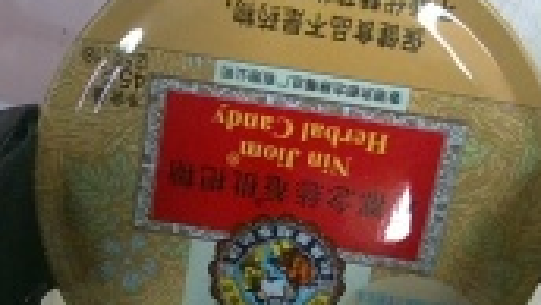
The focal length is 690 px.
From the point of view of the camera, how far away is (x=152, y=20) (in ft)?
0.27

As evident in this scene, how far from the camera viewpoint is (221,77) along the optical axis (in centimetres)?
8.4

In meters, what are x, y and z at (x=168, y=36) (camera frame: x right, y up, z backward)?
(-0.013, 0.014, -0.082)

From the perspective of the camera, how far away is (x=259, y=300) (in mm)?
91

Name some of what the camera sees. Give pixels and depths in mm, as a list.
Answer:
- round gold candy tin (294, 174): 86 mm

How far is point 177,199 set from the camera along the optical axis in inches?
3.44

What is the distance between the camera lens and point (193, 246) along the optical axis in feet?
0.29

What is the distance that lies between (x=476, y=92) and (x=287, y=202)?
27 mm

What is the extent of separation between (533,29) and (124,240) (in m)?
0.22

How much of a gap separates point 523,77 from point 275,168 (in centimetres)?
3.2

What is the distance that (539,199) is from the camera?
0.294ft

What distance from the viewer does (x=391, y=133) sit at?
0.281ft

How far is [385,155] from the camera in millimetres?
86

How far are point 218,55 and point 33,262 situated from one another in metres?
0.04

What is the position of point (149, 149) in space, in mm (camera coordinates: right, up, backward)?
(-15, 0, -86)
